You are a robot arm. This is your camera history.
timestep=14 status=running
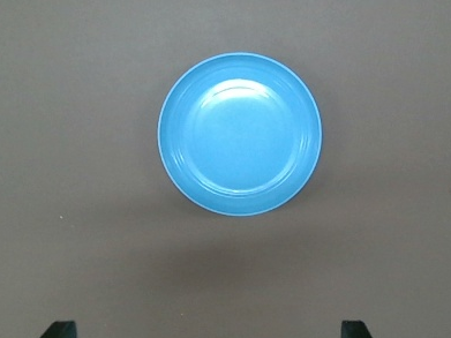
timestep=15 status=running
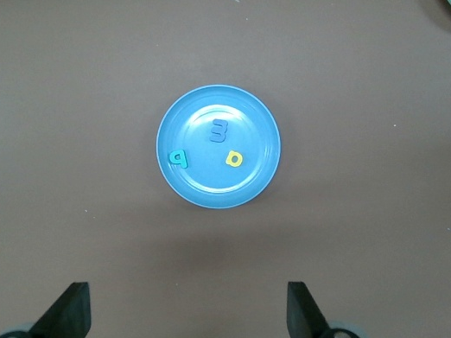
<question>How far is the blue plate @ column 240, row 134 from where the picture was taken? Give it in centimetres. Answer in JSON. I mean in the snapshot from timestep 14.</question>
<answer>{"result_cm": 55.8}</answer>
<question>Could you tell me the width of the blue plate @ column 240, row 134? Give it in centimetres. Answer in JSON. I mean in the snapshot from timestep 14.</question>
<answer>{"result_cm": 19.9}</answer>
